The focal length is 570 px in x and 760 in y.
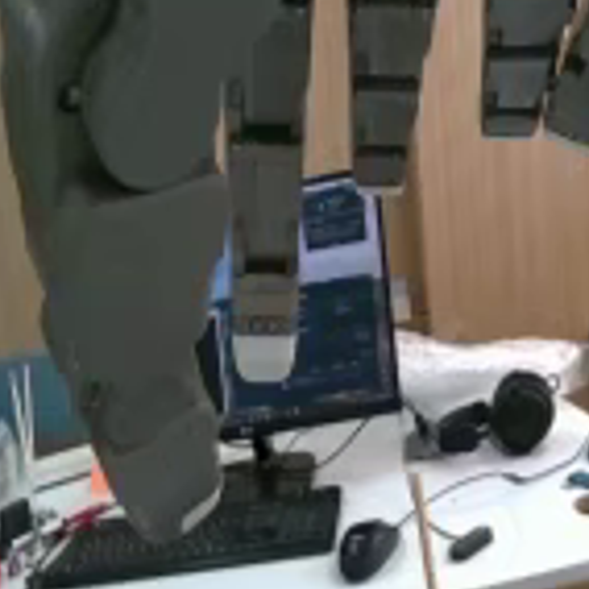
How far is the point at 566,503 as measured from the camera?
0.74 meters

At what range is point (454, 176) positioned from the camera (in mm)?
2367

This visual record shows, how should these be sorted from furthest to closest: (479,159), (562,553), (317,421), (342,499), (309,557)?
(479,159), (317,421), (342,499), (309,557), (562,553)

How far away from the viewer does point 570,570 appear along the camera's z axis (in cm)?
61.8

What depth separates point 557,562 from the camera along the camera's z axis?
2.057ft

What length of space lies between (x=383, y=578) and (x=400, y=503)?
170 mm

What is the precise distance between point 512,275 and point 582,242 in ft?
1.16

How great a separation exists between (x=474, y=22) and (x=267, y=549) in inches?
81.66

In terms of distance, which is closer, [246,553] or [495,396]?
[246,553]

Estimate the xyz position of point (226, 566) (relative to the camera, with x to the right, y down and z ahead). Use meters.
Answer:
(-0.093, 0.281, 0.780)

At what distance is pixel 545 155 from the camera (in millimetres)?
2380

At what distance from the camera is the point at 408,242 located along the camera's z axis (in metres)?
2.50

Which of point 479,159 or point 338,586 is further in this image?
point 479,159

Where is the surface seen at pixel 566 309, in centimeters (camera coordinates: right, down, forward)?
(121.4, 4.6, 242.1)

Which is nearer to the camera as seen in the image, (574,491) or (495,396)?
(574,491)

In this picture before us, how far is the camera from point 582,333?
2434mm

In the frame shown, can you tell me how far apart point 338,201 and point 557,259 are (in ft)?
5.91

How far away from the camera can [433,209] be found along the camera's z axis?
237.0 centimetres

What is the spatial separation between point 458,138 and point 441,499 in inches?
69.26

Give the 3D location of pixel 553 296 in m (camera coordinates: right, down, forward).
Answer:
(1.151, 0.004, 2.414)

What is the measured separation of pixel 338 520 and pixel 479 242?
178.0cm

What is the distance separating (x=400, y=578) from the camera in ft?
2.19

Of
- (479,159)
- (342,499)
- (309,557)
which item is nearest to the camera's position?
(309,557)
